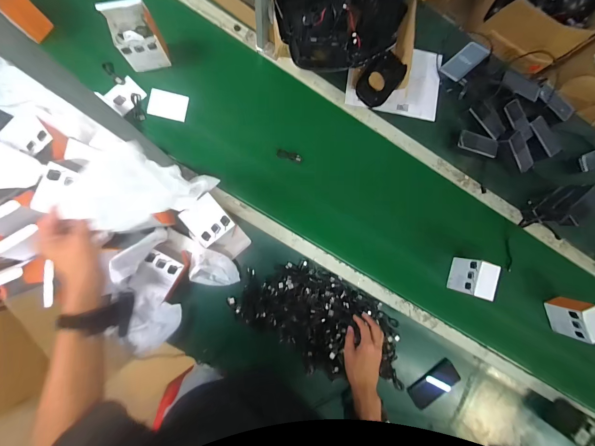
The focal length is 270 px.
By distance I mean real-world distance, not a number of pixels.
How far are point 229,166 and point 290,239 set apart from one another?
0.914 ft

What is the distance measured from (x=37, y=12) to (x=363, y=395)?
115.9 cm

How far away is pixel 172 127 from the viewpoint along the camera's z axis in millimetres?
764

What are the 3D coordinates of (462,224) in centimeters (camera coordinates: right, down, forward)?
(53.4, 0.4, 88.7)

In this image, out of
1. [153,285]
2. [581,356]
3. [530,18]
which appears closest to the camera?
[153,285]

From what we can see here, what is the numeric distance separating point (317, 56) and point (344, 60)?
68mm

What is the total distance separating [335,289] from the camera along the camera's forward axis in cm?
77.8

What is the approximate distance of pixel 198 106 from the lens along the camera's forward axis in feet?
2.542

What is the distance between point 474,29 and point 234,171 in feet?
5.116

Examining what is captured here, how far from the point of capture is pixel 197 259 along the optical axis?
27.96 inches

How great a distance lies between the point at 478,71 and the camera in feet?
2.633

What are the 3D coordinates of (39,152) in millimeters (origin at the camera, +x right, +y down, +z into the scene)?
(-547, -149, 581)

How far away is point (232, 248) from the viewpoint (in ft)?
2.480

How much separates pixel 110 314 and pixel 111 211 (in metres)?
0.304

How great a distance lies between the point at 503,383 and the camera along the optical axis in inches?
33.32

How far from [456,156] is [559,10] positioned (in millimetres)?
1093

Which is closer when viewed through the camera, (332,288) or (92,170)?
(92,170)

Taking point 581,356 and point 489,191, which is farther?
point 581,356

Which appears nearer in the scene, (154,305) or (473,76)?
(154,305)

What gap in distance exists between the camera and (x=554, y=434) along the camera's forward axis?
82.4 cm

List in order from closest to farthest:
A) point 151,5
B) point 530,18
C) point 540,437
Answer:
point 151,5 → point 540,437 → point 530,18

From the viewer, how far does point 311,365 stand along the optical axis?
0.783 metres

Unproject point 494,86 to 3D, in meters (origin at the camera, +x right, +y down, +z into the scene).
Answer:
(0.573, -0.398, 0.795)
